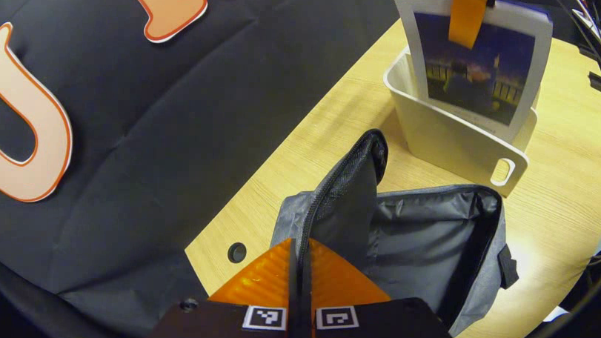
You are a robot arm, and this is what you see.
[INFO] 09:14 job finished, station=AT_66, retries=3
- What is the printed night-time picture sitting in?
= A white plastic bin
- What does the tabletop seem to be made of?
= Light wood or wood laminate
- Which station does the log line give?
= AT_66
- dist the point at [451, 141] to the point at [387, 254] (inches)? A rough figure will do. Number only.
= 8
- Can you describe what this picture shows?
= A gripper with orange fingers is over an open grey fabric bag on a wooden table, with a white bin holding a picture and a black cloth-like surface nearby.
